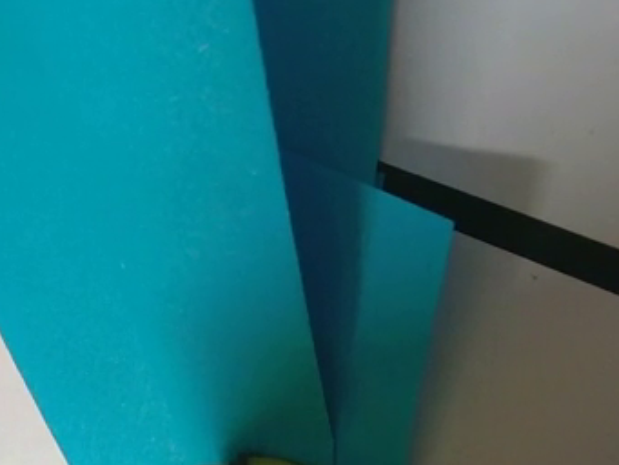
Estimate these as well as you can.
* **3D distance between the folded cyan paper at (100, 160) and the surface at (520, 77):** 0.048 metres.
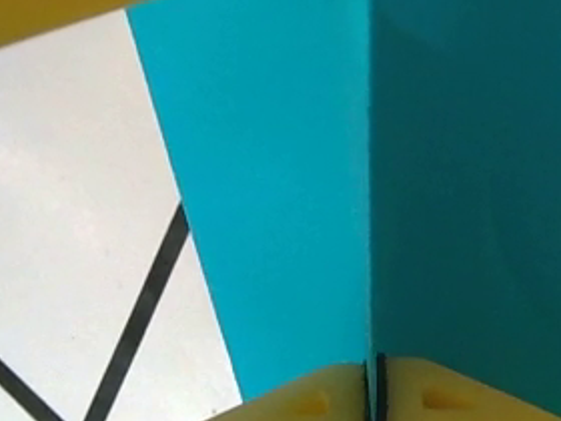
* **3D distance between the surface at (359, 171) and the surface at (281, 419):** 0.038 metres.
